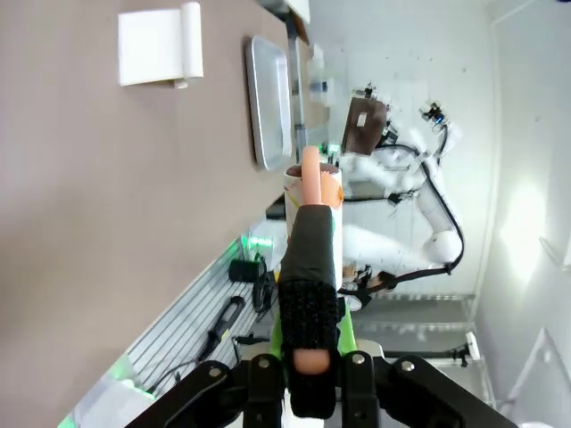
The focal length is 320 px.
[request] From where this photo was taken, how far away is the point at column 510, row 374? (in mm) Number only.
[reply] 2329
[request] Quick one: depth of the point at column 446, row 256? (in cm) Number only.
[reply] 91.6
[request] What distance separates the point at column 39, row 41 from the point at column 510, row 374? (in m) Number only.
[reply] 3.630
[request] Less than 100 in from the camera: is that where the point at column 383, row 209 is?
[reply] No.
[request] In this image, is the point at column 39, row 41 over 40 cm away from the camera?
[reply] No.
